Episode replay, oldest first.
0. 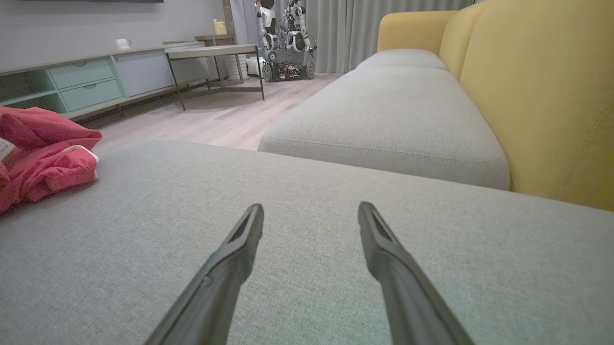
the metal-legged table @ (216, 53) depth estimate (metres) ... 1.830
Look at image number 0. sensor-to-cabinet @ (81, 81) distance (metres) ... 1.583
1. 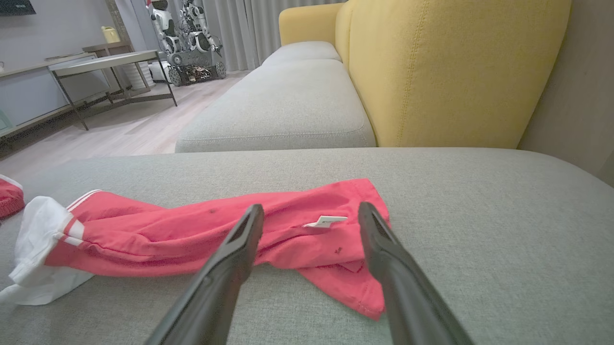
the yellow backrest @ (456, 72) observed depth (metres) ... 0.444
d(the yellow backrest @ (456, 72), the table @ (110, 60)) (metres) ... 2.190
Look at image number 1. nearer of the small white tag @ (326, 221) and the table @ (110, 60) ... small white tag
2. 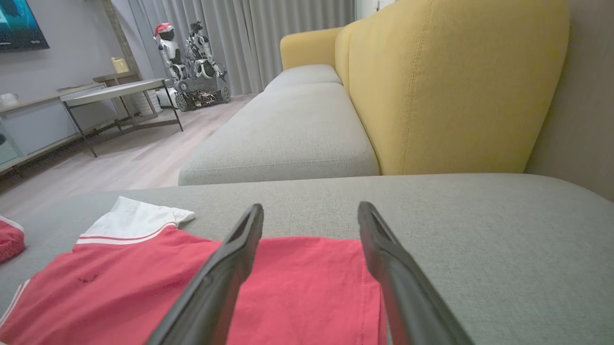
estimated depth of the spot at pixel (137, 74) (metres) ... 2.690
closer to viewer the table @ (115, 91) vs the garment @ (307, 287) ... garment
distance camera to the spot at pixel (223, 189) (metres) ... 0.451
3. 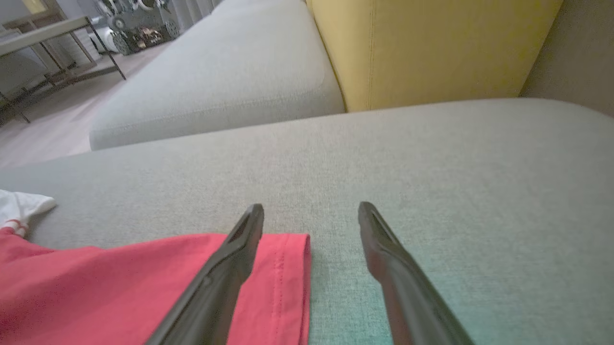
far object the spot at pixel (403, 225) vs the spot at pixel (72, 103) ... spot at pixel (72, 103)
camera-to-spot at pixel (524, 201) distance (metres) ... 0.168
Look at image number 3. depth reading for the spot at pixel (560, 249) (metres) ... 0.141
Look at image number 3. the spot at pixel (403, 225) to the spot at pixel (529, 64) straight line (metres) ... 0.430
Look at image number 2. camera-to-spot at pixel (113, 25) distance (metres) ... 2.613
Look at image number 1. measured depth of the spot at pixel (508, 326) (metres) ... 0.174
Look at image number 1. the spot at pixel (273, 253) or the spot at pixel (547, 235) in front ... spot at pixel (273, 253)
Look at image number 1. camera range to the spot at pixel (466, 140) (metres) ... 0.523
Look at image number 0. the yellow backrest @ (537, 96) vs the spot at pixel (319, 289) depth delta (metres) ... 0.260
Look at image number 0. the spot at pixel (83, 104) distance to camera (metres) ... 1.626
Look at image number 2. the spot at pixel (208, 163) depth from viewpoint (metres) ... 0.641
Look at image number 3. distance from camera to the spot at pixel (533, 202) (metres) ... 0.167
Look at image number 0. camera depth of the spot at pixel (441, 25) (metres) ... 2.053
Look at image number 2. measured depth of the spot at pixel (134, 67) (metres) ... 2.738
